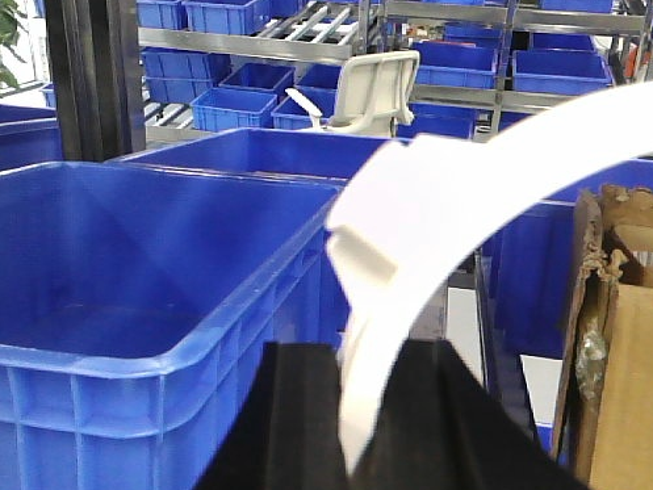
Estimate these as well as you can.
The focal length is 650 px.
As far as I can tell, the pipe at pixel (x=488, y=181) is 9.3 centimeters from the camera.
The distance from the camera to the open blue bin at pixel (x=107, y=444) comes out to 27.2 centimeters.
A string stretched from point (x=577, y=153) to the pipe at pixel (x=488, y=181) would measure 1.3 centimeters.
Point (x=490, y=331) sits 73.3 centimeters from the camera.
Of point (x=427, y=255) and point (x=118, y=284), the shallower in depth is point (x=427, y=255).
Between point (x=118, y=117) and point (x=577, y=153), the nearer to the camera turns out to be point (x=577, y=153).
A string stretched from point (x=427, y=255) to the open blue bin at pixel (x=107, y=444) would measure 22.0 centimeters.
